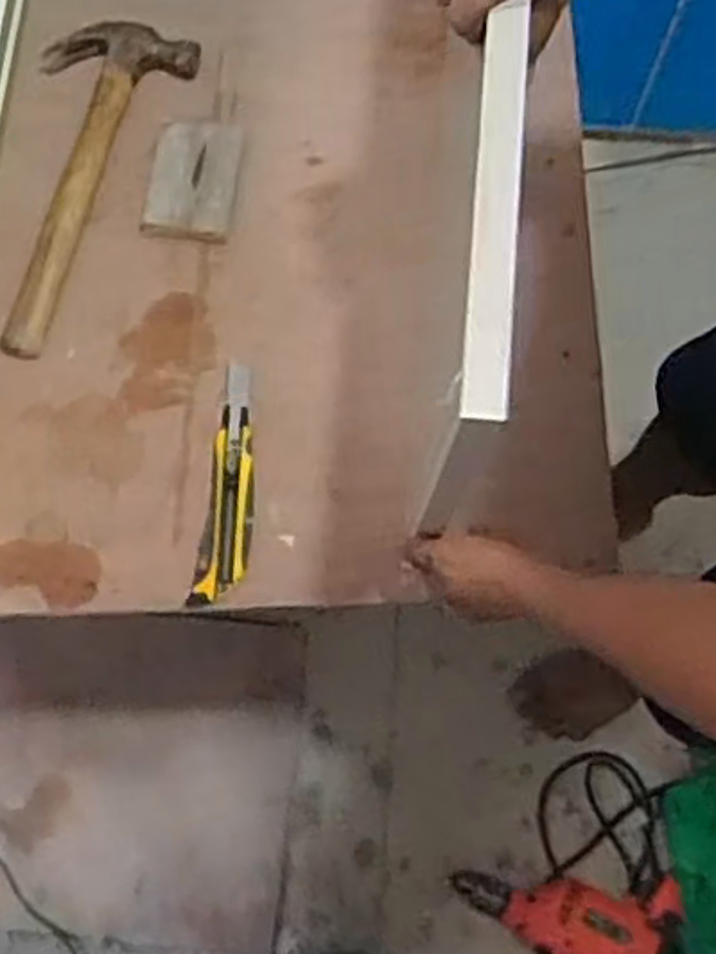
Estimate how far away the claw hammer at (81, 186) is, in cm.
95.9
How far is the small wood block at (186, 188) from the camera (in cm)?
95.7
